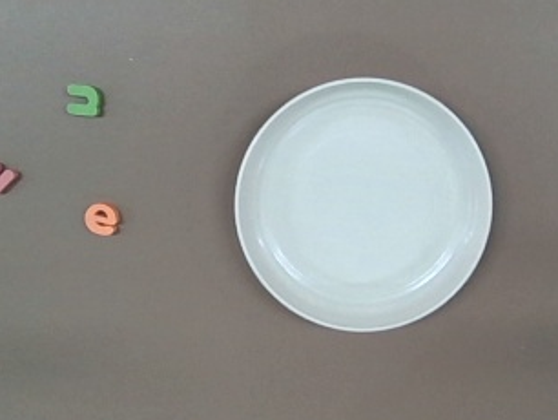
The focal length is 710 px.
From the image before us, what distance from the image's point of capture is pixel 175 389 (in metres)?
0.611

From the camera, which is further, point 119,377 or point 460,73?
point 119,377

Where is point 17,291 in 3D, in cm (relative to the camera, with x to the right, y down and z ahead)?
(-21.6, 6.8, 60.8)

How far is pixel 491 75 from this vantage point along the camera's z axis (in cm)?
53.5

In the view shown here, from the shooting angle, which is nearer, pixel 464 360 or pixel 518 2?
pixel 518 2

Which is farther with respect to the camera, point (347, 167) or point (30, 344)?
point (30, 344)

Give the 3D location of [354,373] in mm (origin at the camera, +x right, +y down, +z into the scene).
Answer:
(65, 139, 592)

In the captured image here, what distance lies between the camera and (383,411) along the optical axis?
0.596 m

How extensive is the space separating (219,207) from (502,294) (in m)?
0.242

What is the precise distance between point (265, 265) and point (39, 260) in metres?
0.190

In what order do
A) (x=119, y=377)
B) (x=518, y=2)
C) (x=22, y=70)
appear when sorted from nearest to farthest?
1. (x=518, y=2)
2. (x=22, y=70)
3. (x=119, y=377)

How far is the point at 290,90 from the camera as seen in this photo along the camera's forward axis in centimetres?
55.4

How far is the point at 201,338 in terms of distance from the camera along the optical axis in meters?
0.600

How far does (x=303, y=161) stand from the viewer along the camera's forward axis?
0.557 meters

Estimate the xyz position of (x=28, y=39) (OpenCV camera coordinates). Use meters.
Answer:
(-0.191, -0.131, 0.568)

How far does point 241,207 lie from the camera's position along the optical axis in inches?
21.69

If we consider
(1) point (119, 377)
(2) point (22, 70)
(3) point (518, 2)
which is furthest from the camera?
(1) point (119, 377)

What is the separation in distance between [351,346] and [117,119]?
0.863ft

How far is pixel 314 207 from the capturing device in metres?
0.563

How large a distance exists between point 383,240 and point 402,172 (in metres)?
0.056

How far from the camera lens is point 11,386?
62.6cm

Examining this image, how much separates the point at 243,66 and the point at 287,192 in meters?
0.103

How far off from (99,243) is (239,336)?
138mm
